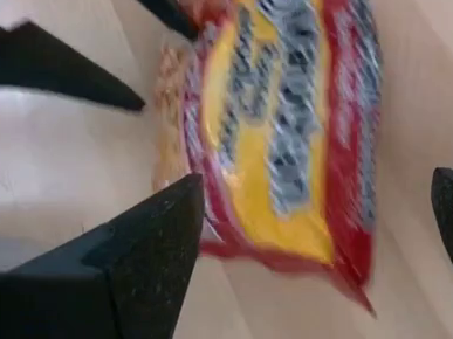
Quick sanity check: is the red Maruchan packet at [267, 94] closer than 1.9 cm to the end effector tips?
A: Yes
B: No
B
